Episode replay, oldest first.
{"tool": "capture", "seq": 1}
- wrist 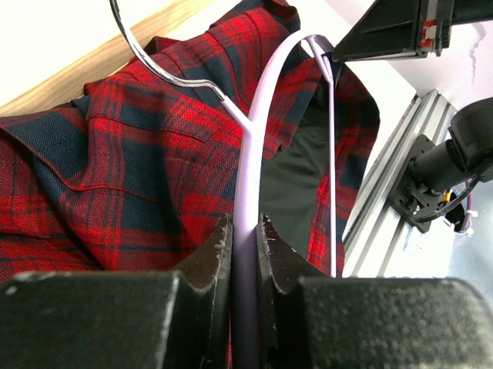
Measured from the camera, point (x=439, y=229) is 17.2 inches away.
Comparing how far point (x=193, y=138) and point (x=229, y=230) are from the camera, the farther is point (x=193, y=138).
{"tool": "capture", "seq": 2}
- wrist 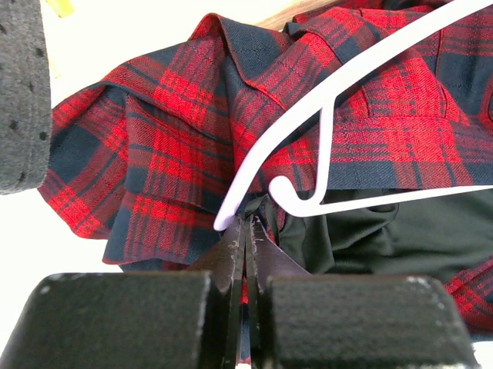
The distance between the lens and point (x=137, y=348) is 1.2 inches.
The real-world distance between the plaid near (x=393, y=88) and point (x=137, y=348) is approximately 7.5 inches.
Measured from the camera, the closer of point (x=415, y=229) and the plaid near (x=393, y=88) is the plaid near (x=393, y=88).
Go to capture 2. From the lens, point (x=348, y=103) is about 7.1 inches away.
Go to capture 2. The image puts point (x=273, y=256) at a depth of 3.6 inches.
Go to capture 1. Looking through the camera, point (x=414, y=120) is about 23.1 inches away.
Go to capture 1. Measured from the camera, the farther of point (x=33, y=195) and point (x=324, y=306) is point (x=33, y=195).
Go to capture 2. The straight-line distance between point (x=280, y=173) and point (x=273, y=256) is 3.1 inches.
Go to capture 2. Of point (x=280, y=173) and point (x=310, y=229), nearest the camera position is point (x=280, y=173).
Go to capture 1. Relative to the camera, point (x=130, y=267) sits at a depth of 7.5 inches.
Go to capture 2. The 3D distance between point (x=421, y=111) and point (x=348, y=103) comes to 1.7 inches.
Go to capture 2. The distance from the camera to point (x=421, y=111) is 6.9 inches.
